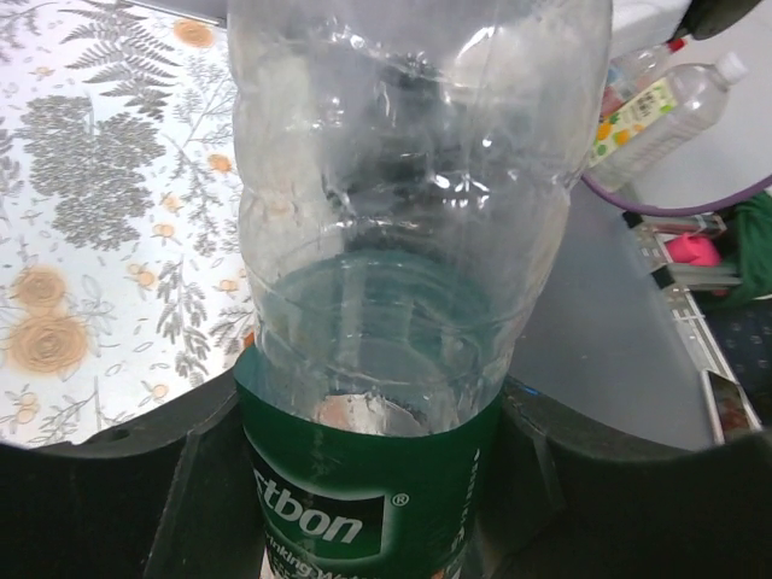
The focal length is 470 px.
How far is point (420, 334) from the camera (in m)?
0.078
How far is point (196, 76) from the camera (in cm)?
47.6
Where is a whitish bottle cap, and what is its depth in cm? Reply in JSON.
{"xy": [730, 66], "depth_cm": 57.8}
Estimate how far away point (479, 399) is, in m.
0.084
